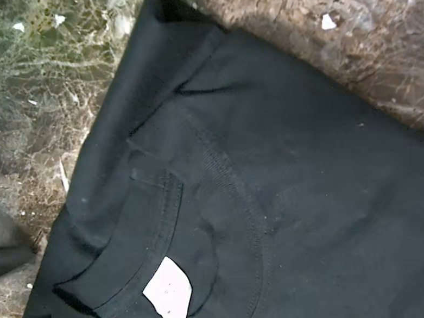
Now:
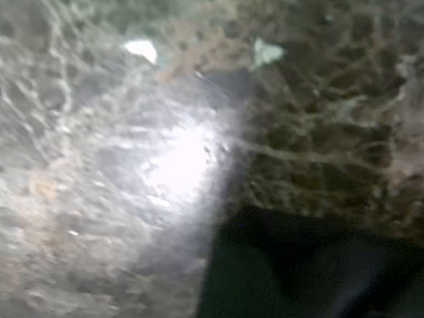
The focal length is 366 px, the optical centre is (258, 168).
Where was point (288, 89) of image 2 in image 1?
[69, 33]
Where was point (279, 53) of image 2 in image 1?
[62, 19]
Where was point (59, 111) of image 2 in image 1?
out of view
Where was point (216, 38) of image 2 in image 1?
[42, 17]
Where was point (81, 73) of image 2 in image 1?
out of view
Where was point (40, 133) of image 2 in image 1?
out of view
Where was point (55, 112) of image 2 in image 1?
out of view
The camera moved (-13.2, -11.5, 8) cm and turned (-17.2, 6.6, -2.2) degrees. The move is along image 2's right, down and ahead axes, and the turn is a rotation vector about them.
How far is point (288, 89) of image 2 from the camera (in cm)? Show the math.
Match in image 1: (69, 33)
Lens distortion: small, but non-square pixels can throw off triangulation
Estimated depth ≈ 8.3 cm
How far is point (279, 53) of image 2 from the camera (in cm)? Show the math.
Match in image 1: (62, 19)
Lens distortion: small, but non-square pixels can throw off triangulation
Estimated depth ≈ 8.0 cm
